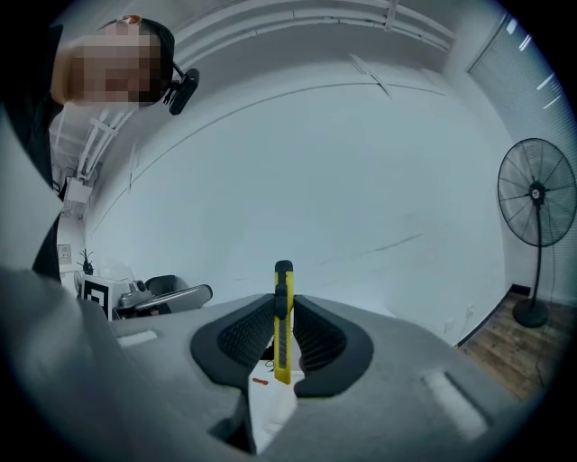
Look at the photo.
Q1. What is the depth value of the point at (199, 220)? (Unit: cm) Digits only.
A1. 71.9

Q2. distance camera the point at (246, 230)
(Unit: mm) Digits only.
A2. 666

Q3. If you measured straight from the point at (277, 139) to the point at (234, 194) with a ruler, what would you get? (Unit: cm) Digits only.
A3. 37.1

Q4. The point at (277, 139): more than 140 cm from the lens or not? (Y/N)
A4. N

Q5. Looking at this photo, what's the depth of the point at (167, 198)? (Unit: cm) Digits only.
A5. 78.0

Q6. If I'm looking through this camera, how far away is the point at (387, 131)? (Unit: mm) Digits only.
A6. 544

